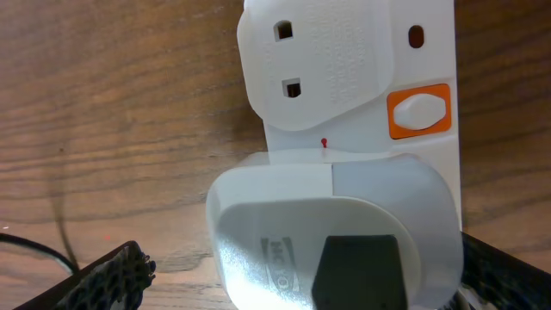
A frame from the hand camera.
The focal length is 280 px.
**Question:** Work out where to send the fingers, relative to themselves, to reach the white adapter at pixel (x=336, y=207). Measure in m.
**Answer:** Looks like 0.016 meters to the right, 0.030 meters up and 0.015 meters back.

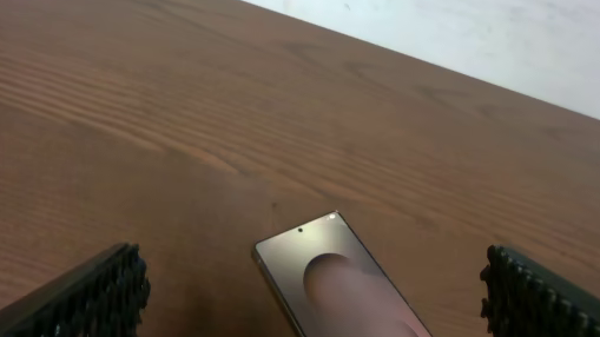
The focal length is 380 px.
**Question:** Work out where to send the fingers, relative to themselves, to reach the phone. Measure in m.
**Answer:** Looks like 0.013 meters to the right, 0.137 meters down and 0.103 meters forward.

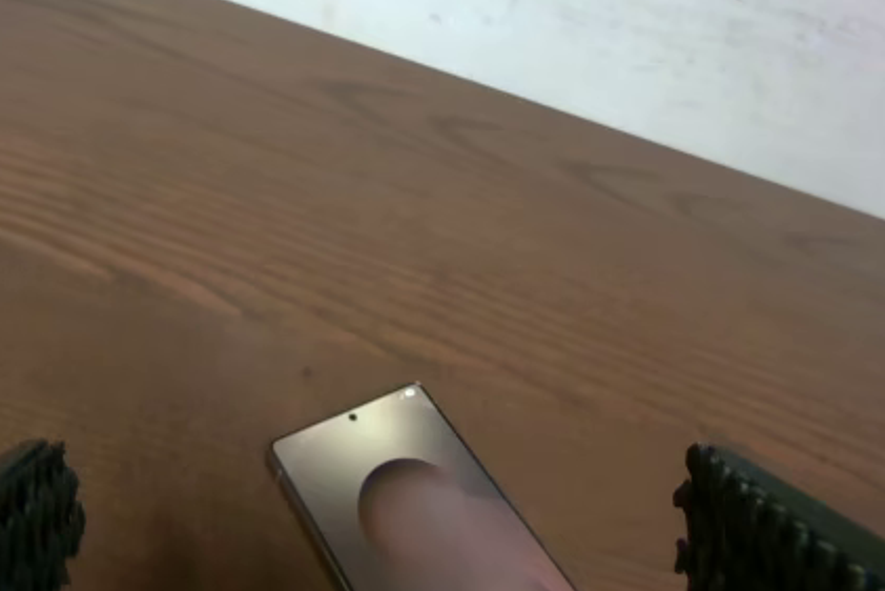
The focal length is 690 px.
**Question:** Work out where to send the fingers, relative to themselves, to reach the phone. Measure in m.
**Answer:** Looks like 0.013 meters to the right, 0.137 meters down and 0.103 meters forward.

